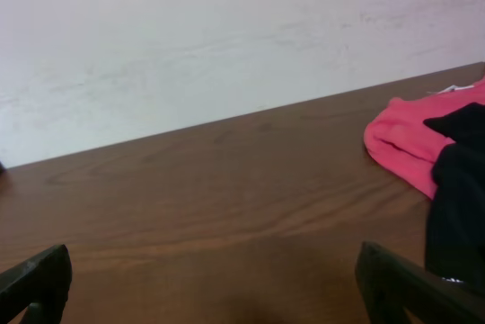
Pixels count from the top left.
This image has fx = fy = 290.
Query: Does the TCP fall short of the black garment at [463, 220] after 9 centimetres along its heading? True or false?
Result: true
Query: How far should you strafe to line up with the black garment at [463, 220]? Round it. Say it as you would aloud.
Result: twenty-four centimetres right
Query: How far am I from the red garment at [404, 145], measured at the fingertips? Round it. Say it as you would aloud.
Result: thirty-nine centimetres
